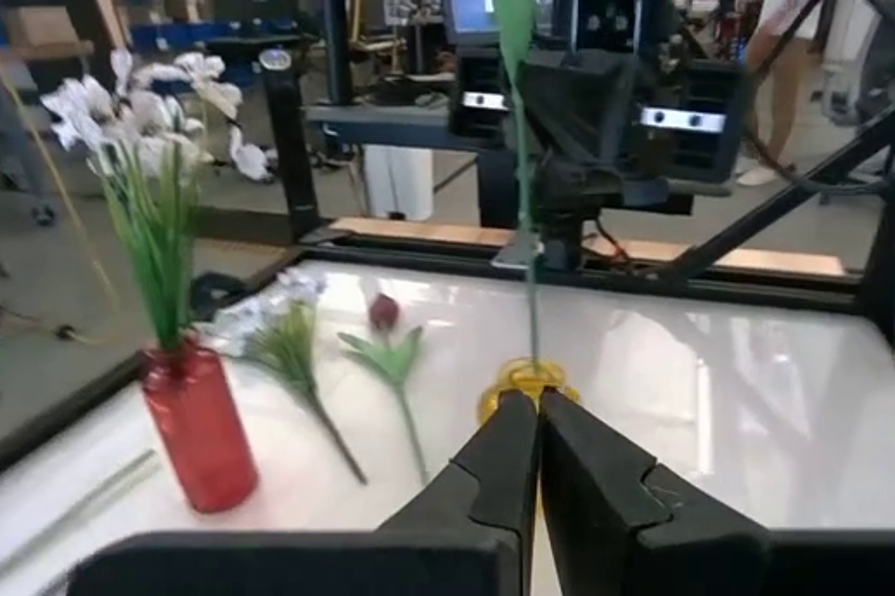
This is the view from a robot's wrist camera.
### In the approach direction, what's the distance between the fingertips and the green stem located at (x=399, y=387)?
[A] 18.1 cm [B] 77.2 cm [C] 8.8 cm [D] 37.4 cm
[D]

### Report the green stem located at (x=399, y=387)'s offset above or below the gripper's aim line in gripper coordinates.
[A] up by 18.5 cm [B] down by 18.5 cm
[B]

